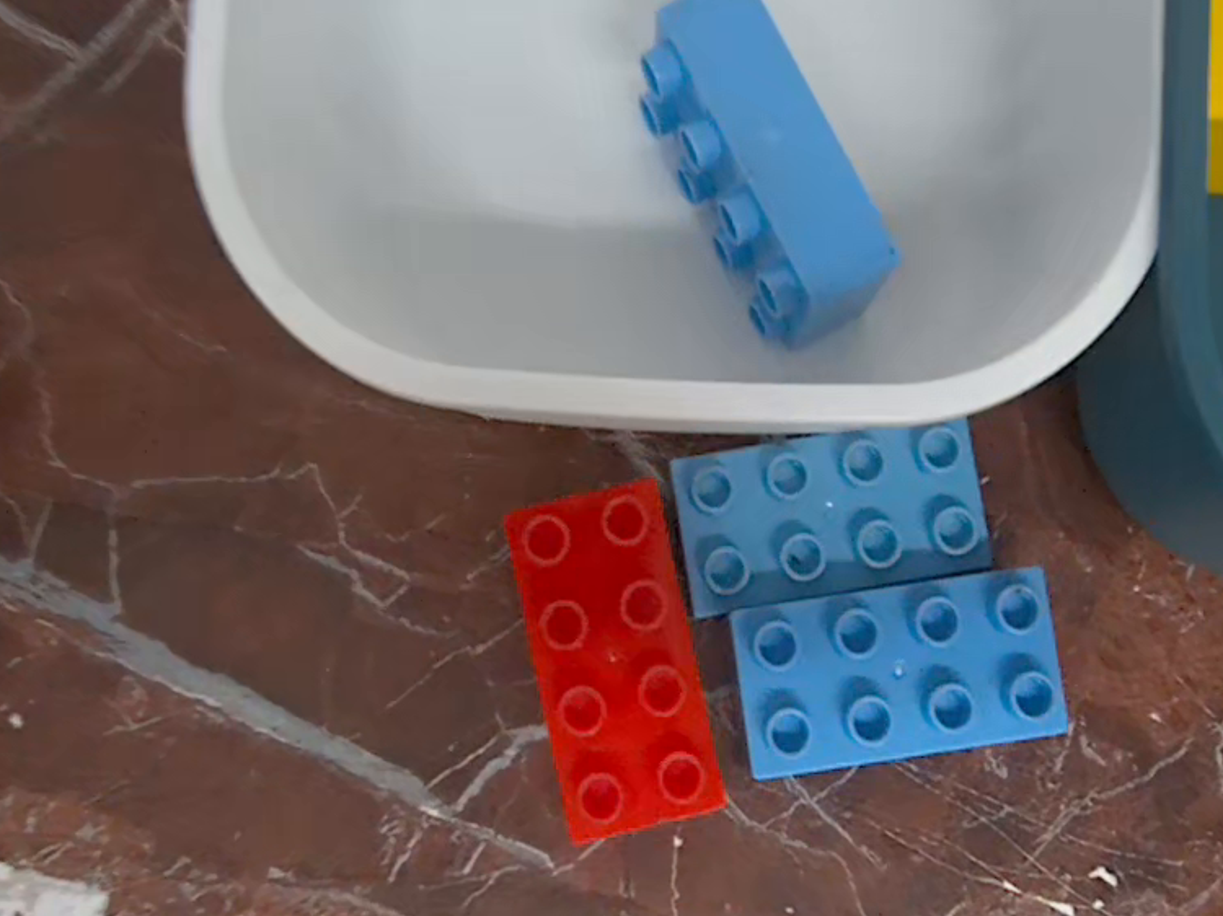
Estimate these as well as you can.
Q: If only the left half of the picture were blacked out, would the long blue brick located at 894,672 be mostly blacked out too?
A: No
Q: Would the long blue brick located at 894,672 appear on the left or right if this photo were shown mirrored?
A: Left
